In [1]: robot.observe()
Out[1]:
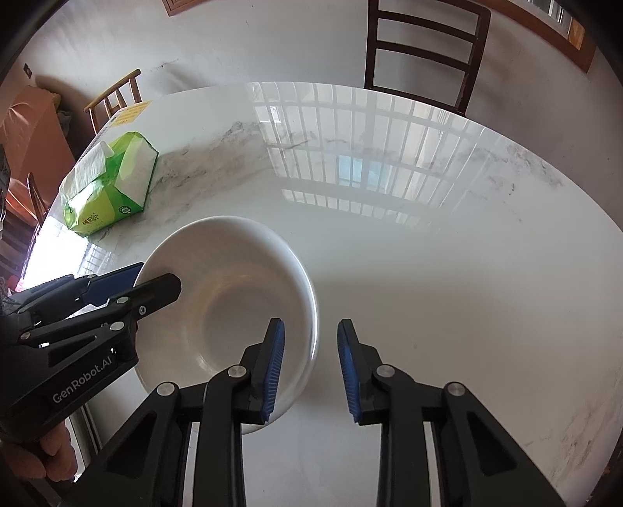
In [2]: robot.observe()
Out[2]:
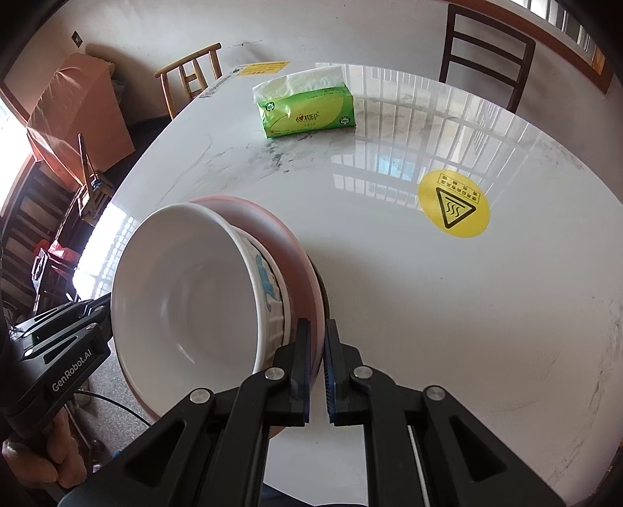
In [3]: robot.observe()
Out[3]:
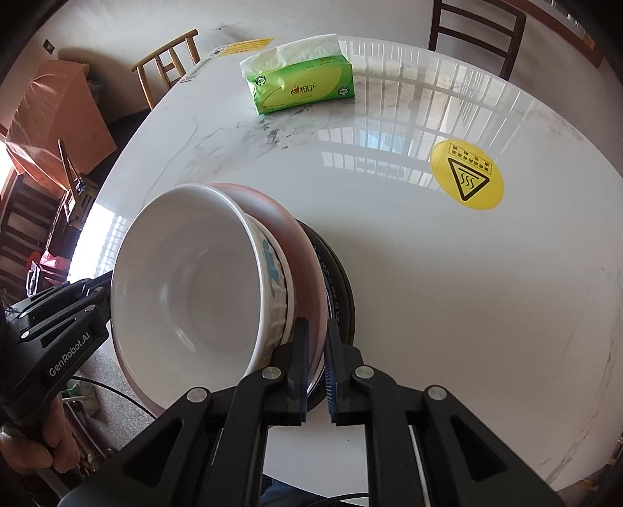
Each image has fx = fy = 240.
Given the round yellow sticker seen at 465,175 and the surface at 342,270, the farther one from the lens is the round yellow sticker seen at 465,175.
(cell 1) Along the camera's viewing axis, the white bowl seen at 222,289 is 16.3 centimetres out.
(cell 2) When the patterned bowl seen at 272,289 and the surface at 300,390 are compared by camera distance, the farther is the patterned bowl seen at 272,289.
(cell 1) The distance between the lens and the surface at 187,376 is 12.9 centimetres.
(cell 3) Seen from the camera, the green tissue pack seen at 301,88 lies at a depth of 23.8 centimetres.
